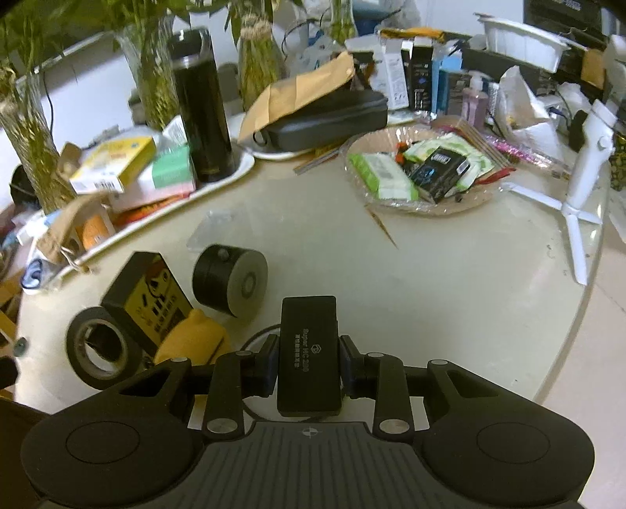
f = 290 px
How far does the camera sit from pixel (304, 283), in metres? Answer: 0.28 m.
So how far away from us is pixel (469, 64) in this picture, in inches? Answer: 18 in.
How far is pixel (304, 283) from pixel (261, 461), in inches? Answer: 9 in.
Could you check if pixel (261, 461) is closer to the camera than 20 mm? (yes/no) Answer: No.
